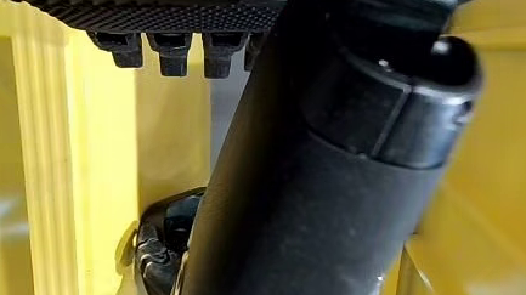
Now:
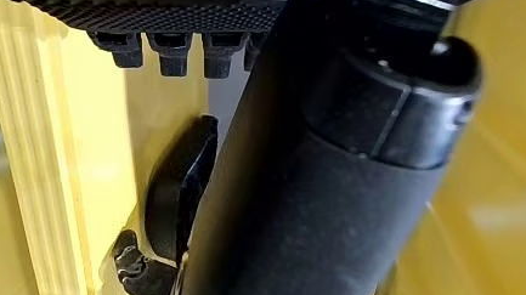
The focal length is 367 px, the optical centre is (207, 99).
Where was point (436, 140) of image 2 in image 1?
on the gripper
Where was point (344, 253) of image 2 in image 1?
on the gripper
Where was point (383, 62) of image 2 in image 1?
on the gripper
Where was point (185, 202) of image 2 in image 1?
hidden
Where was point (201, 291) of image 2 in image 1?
on the gripper
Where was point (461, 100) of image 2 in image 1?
on the gripper
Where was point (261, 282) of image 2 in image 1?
on the gripper
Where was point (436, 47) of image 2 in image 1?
on the gripper
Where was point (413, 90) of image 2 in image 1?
on the gripper
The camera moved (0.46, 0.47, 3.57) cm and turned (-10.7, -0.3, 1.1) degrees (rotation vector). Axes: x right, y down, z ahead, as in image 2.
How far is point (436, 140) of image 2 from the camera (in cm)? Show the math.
Match in image 1: it moves with the camera, so can't triangulate
Depth by eye ≈ 5.3 cm
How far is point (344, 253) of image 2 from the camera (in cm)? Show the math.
Match in image 1: it moves with the camera, so can't triangulate
Depth by eye ≈ 6.4 cm
